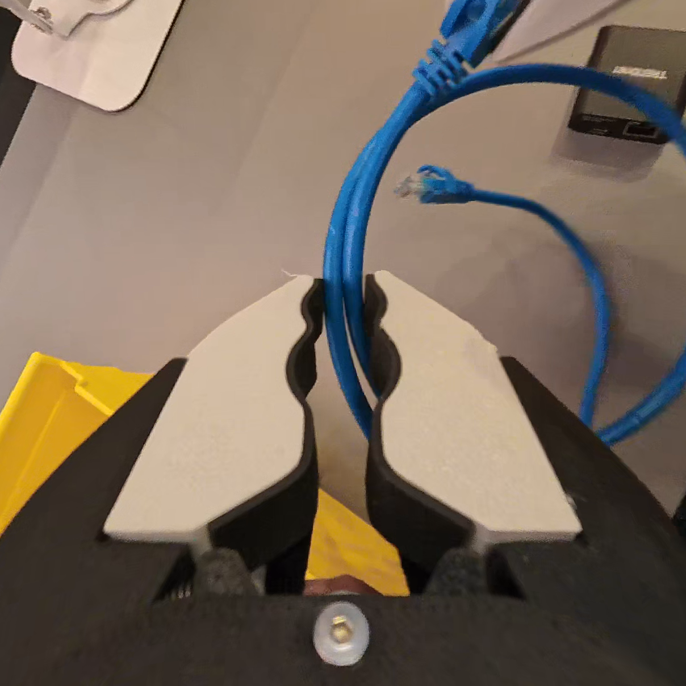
Query: How far would I have to move to get from the surface at (597, 160) to the surface at (469, 444) in a straight line? Use cm. Answer in a sentence.
Result: Taking depth into account, the surface at (597, 160) and the surface at (469, 444) are 25.0 cm apart.
Query: How far would I have to move to get from the surface at (51, 234) to the surface at (179, 480) in a straight line? Use cm. Answer in a sentence.
Result: Taking depth into account, the surface at (51, 234) and the surface at (179, 480) are 40.6 cm apart.
Query: How far would I have to move to get from the surface at (319, 62) to the surface at (50, 53) in a straight line? Use cm. Answer in a sentence.
Result: Taking depth into account, the surface at (319, 62) and the surface at (50, 53) are 26.5 cm apart.
